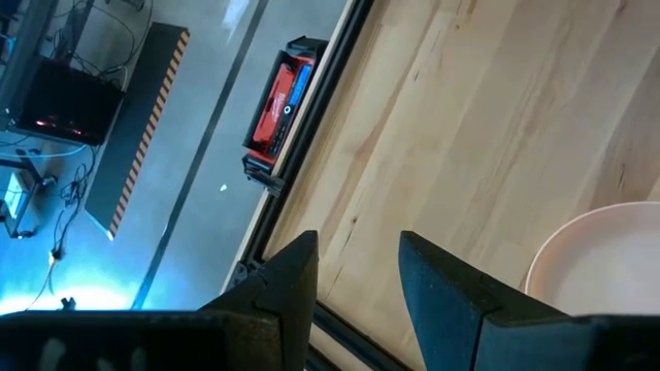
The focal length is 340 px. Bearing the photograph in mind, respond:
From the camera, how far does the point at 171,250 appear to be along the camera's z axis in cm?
194.0

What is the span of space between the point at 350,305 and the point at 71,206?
3.033 m

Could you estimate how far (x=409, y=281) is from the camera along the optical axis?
3.67 inches

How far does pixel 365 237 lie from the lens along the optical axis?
1.382 feet

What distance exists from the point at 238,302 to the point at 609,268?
0.361 meters

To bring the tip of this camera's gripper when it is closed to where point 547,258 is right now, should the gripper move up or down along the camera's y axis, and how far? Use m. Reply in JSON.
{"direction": "down", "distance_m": 0.049}

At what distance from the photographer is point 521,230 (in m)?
0.338

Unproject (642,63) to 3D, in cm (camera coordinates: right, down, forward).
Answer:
(29.1, -11.7, 31.0)

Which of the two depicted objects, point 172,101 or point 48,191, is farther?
point 48,191

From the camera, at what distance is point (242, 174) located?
1.743 m

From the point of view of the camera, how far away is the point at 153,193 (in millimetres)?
2113

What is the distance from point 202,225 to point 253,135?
926 millimetres

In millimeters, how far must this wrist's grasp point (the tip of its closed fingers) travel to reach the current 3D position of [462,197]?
295

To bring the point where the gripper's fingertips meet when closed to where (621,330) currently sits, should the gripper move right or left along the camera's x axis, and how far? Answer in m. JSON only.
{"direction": "right", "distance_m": 0.021}

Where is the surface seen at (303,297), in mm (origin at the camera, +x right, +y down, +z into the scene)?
(-7, 26, 78)

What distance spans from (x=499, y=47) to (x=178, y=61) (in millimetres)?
2278

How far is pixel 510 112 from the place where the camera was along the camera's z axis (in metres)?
0.359

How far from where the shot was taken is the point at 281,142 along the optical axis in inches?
44.11

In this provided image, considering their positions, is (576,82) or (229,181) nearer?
(576,82)

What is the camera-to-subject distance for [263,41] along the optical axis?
1.812 metres

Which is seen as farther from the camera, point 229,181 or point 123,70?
point 123,70

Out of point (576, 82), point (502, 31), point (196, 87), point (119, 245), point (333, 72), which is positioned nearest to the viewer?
point (576, 82)

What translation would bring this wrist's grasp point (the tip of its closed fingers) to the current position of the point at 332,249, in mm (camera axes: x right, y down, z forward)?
(-10, 62, 332)

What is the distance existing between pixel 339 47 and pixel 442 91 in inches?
6.37

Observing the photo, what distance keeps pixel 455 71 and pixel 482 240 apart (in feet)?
0.655

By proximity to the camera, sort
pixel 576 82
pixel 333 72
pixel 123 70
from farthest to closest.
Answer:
1. pixel 123 70
2. pixel 333 72
3. pixel 576 82

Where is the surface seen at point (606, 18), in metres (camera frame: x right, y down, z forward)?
(0.273, -0.170, 0.329)
